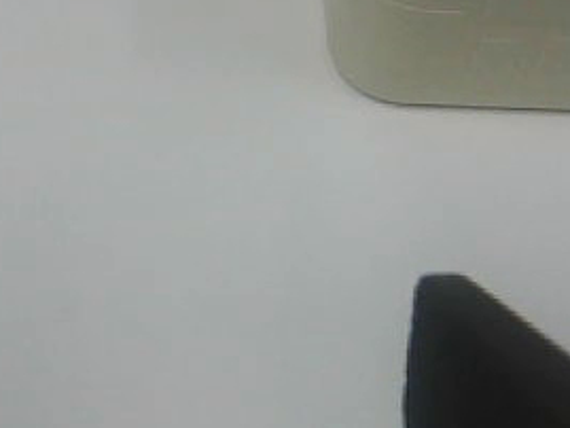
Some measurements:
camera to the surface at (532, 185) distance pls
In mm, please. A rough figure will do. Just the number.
450
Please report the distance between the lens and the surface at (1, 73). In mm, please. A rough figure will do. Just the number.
455
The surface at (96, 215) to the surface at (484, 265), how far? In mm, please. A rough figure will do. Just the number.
151
